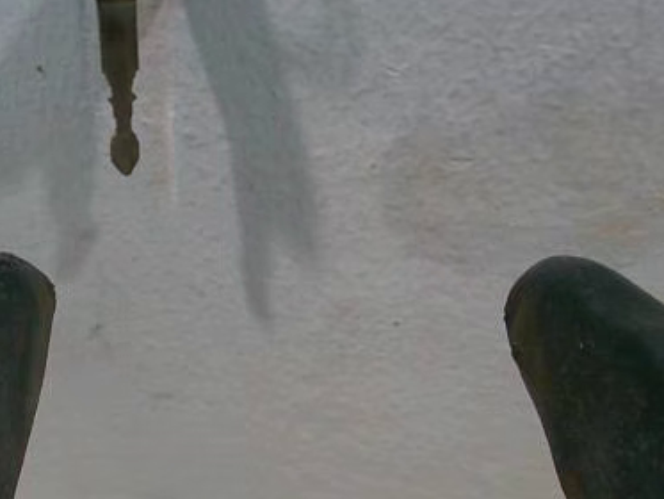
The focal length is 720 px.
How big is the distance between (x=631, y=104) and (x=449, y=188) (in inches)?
1.62

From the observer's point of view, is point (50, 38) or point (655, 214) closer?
point (655, 214)

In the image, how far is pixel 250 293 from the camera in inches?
8.24

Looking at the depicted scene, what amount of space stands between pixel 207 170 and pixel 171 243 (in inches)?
1.14

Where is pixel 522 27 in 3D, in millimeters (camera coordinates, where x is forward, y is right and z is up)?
(151, 38, 45)

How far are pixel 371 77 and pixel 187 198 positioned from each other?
0.06 m

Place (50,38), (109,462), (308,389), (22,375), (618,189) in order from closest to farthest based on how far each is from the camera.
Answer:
(22,375)
(618,189)
(50,38)
(308,389)
(109,462)

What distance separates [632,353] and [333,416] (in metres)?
0.15

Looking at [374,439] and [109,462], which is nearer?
[374,439]

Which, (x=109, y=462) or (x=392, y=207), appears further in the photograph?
(x=109, y=462)

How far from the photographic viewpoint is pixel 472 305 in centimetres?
18.7

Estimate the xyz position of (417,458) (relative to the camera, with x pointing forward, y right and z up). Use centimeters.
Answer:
(21.8, 2.5, -6.2)

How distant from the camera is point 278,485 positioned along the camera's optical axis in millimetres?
248

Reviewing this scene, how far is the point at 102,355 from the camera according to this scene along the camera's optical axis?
24.6cm

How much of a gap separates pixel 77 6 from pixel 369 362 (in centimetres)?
12.5

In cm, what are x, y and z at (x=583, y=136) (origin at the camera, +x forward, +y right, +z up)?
(15.8, 5.2, 2.4)

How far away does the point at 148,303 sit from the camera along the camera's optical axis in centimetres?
22.5

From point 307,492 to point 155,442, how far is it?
2.38 inches

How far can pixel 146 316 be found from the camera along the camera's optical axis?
228 mm

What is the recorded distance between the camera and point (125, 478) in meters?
0.28

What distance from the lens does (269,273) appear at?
203 mm

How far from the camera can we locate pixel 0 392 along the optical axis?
75mm

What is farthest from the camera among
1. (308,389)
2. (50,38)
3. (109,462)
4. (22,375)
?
(109,462)
